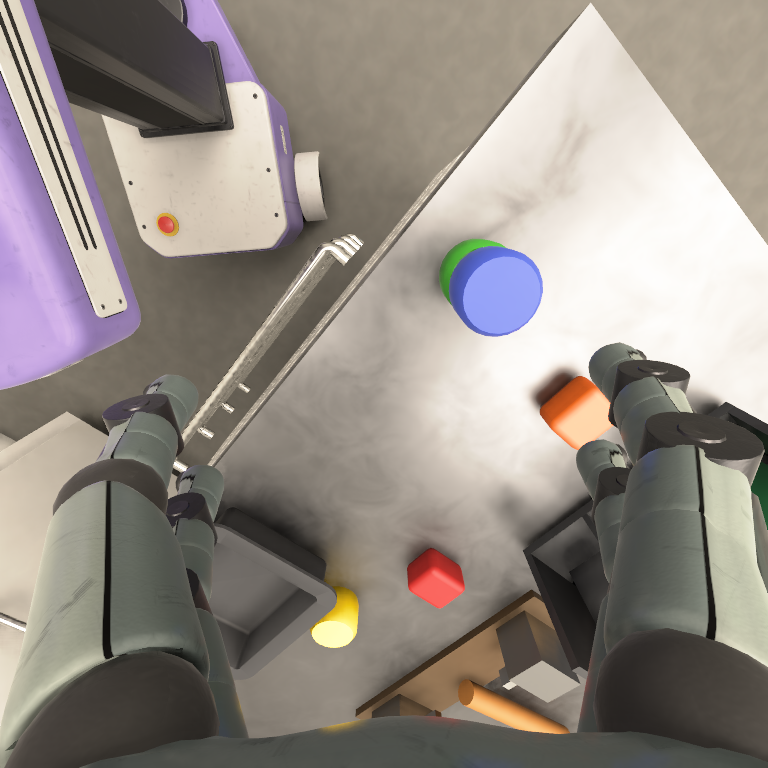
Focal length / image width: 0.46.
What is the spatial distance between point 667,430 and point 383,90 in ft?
3.685

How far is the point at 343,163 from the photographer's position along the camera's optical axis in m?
0.988

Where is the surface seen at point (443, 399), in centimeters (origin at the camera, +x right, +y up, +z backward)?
(5.9, -1.5, -37.4)

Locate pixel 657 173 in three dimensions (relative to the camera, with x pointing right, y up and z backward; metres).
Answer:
(0.213, 0.164, -0.293)

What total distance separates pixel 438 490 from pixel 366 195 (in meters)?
0.874

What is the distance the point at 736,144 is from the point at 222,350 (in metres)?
1.523

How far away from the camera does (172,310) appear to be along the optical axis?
1.148 meters

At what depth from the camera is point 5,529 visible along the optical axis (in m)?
0.845

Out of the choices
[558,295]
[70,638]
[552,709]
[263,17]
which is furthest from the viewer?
[263,17]

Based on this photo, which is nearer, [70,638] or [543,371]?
[70,638]

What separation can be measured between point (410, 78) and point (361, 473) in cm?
98.3

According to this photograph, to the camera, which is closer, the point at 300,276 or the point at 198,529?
the point at 198,529

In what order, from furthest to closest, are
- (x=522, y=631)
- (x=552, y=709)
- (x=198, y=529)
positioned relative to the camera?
(x=552, y=709) > (x=522, y=631) > (x=198, y=529)

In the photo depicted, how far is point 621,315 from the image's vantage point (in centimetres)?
33.9

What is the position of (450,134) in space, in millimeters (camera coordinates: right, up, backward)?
(170, 636, -960)

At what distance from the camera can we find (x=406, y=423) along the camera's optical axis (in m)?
0.385

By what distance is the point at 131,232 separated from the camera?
3.477 feet

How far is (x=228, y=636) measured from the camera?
0.494 metres

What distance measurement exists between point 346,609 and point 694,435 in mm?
479

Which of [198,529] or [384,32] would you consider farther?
[384,32]

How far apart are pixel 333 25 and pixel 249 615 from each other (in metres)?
1.203

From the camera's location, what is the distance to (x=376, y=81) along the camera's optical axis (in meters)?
0.917

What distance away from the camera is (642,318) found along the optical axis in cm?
34.0
